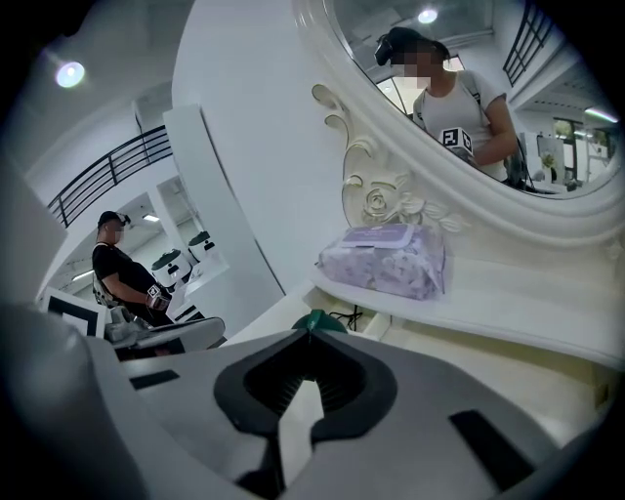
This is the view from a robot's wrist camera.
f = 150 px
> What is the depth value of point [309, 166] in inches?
around 13.1 inches
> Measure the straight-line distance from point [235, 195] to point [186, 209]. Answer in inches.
around 142.8 inches
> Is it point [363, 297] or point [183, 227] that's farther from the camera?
point [183, 227]
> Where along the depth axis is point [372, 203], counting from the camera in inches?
around 8.7 inches
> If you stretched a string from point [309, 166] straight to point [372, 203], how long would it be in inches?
around 8.1 inches
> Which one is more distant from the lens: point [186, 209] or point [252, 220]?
point [186, 209]
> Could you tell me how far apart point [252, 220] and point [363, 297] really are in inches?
around 32.8 inches
